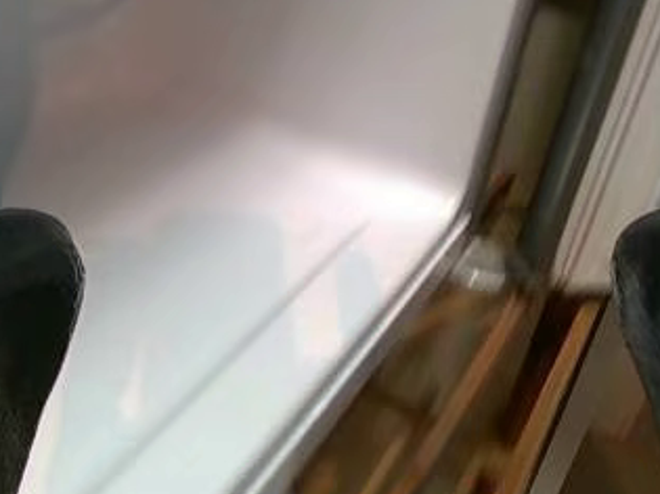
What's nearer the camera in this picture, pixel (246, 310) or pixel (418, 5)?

pixel (246, 310)

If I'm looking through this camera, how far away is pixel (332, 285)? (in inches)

approx. 12 inches

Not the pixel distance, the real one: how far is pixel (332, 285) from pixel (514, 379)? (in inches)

approx. 4 inches

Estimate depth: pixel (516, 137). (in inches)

approx. 13 inches

